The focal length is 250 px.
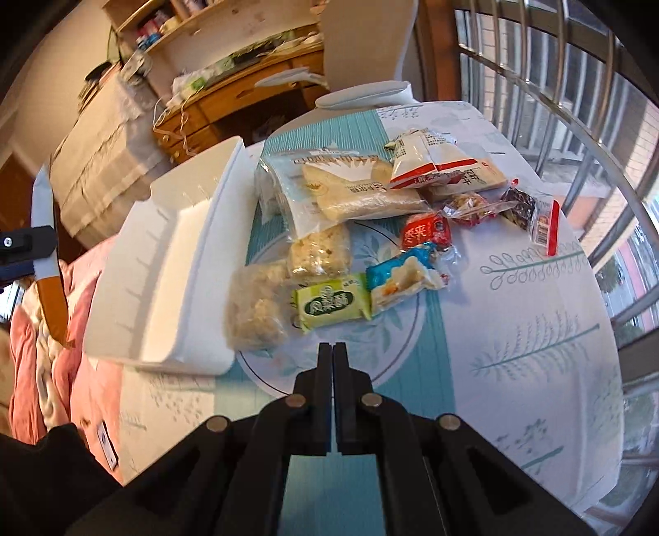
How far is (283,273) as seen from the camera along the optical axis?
9.51 inches

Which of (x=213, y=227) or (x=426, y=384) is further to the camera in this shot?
(x=213, y=227)

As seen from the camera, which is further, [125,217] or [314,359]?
[125,217]

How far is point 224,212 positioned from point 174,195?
23.0 cm

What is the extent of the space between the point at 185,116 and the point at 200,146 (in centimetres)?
20.8

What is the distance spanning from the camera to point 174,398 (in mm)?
240

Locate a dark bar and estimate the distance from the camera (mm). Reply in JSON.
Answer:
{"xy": [531, 210], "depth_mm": 204}

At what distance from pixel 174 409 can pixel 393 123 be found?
1.758ft

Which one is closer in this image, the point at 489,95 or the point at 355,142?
the point at 355,142

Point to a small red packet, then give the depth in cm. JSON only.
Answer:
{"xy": [426, 233], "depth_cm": 21.0}

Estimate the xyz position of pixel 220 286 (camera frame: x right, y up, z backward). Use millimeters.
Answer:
(-108, -2, -230)

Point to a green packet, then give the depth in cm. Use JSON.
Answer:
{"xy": [331, 305], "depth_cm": 21.9}

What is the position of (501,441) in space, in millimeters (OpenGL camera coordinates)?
(139, -128, -139)

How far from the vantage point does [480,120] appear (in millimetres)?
317

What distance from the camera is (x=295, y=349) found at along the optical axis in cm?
22.9

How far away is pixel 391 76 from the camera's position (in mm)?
495

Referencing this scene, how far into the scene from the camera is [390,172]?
25.5 centimetres

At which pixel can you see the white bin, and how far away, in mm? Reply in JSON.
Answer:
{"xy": [164, 264], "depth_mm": 359}

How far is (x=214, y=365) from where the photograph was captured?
0.210 m

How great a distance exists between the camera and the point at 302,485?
0.168 m

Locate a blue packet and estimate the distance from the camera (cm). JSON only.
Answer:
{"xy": [405, 276], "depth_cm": 19.3}

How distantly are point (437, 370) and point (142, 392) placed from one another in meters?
0.369
